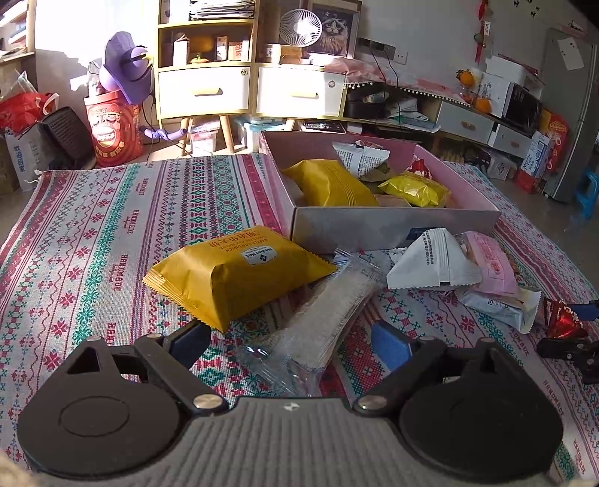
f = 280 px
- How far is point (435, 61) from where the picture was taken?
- About 46.3 in from the camera.
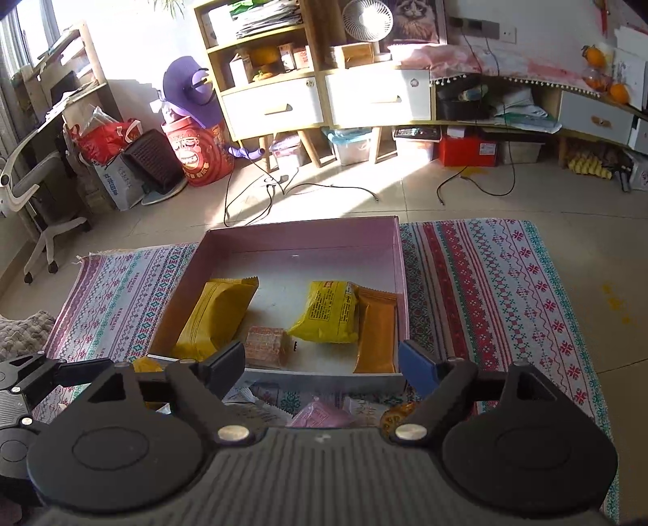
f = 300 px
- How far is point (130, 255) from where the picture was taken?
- About 18.4 in from the camera.
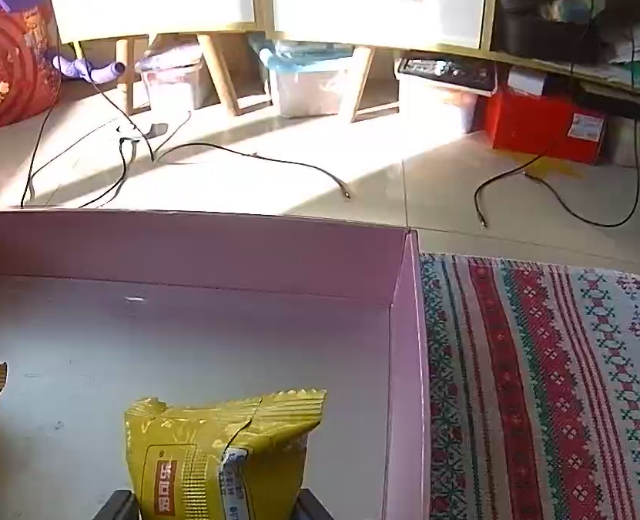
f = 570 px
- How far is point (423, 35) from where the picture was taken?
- About 37.9 in from the camera.
